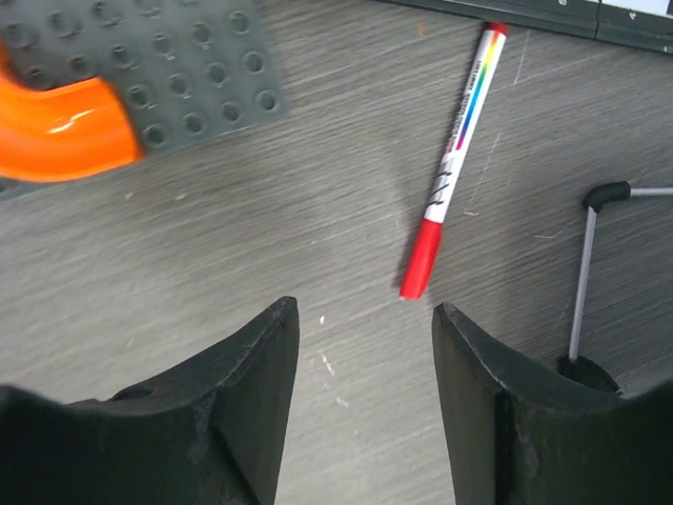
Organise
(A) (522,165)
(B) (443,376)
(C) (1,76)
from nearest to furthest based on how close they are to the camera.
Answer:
1. (B) (443,376)
2. (C) (1,76)
3. (A) (522,165)

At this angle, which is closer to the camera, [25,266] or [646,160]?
[25,266]

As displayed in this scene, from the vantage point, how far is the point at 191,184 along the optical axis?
211 millimetres

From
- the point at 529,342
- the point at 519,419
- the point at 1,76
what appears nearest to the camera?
the point at 519,419

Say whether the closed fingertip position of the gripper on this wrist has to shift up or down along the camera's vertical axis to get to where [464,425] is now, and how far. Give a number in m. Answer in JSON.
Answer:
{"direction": "down", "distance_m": 0.017}

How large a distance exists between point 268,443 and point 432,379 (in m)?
0.171

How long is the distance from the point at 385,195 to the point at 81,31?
14.1cm

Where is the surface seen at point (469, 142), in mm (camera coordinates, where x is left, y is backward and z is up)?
(-65, -216, 53)

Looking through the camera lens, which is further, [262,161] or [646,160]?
[646,160]

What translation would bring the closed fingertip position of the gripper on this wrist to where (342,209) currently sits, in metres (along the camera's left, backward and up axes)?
(0.006, -0.075, 0.041)

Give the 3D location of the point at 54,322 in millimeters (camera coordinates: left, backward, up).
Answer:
(129, -218, -32)

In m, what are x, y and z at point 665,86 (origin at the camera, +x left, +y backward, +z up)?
(-0.179, -0.232, 0.090)

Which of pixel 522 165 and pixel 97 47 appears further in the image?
pixel 522 165

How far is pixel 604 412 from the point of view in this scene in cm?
3.9

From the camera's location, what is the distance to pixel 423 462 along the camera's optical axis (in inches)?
10.58

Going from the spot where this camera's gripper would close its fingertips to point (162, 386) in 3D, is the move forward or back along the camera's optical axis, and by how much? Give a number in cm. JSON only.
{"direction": "back", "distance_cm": 6.5}

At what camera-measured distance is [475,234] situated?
0.237 m

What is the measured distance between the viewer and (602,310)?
0.262 meters

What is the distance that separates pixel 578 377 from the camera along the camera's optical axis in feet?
0.825

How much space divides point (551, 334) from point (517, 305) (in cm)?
3.2

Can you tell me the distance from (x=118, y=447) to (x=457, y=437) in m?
0.078

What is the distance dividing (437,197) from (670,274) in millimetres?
167

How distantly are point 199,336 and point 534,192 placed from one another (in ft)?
0.619

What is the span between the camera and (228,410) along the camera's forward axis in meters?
0.075

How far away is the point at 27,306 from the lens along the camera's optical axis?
214mm

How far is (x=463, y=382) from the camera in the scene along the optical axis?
96 millimetres

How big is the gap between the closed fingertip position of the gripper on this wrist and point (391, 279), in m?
0.090
